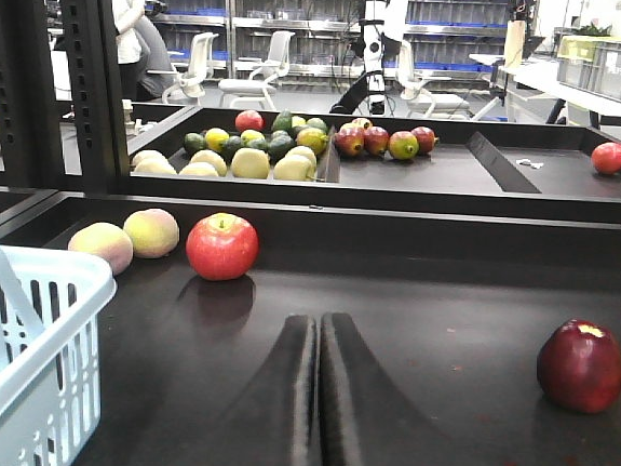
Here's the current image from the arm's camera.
Of the two, the spot at (324, 239) and the spot at (564, 167), the one nearest the camera is the spot at (324, 239).
From the viewpoint of this photo, the spot at (79, 255) is 46.2 centimeters away.
Along the camera's viewing axis, the spot at (524, 389) is 55.8 centimeters out.
The spot at (50, 408) sits 38.9 centimeters from the camera.
